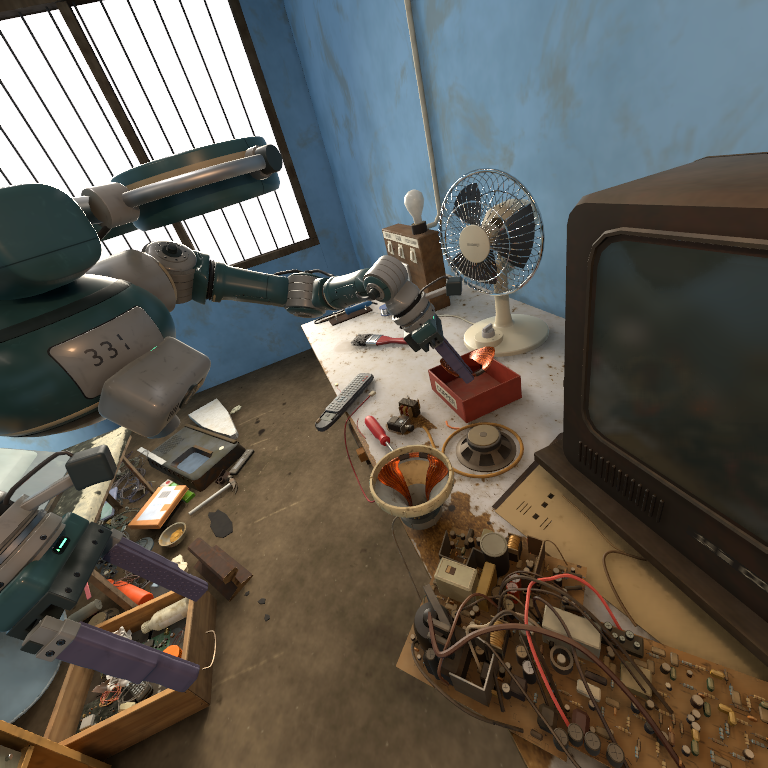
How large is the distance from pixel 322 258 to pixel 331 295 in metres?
2.272

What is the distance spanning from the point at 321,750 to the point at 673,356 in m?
1.226

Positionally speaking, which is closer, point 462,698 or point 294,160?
point 462,698

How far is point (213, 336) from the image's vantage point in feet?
9.017

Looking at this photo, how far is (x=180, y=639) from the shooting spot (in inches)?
46.29

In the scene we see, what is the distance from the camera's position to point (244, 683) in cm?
111.1

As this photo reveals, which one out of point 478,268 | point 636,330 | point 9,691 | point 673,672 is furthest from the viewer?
point 9,691

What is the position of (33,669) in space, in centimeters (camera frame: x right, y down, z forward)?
(-119.3, 97.2, 124.6)

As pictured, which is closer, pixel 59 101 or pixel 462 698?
pixel 462 698

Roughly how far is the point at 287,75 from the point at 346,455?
2313 mm

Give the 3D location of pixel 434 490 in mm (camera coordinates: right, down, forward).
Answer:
(72, 153, 525)

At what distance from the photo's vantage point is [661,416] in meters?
0.318

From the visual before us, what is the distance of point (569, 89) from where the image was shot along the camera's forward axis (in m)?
0.722

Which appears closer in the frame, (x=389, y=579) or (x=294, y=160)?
(x=389, y=579)

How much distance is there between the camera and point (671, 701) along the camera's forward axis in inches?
12.85

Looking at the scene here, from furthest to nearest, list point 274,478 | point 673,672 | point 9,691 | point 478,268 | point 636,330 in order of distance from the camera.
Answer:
point 274,478 → point 9,691 → point 478,268 → point 673,672 → point 636,330

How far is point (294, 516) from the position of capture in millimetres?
1603

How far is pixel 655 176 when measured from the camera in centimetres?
32.0

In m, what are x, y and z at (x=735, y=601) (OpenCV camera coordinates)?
(0.318, 0.197, 0.331)

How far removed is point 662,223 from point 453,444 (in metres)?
0.480

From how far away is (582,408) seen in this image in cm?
42.3

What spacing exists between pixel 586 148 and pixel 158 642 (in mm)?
1824

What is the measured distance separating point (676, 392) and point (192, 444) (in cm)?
232.5
